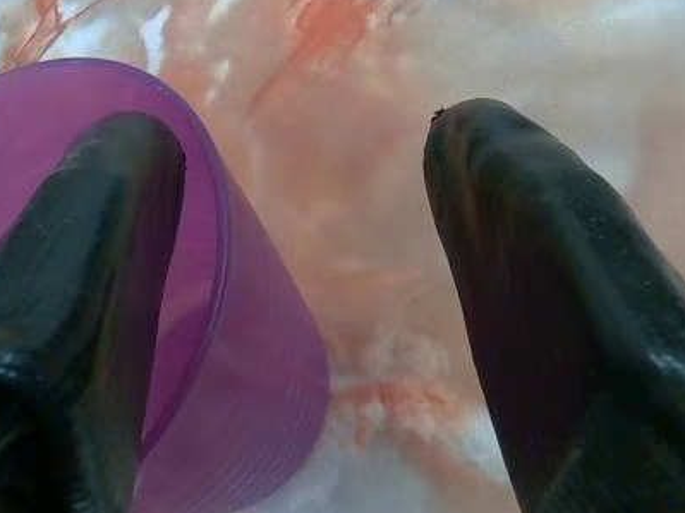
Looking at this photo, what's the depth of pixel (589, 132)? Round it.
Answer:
17 centimetres.
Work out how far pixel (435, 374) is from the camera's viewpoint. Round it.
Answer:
16 centimetres.
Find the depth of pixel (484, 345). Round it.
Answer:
9 centimetres.
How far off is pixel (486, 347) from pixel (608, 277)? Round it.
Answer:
3 centimetres.
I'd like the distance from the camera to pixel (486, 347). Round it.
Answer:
9 centimetres.
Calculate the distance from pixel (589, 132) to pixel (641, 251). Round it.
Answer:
11 centimetres.
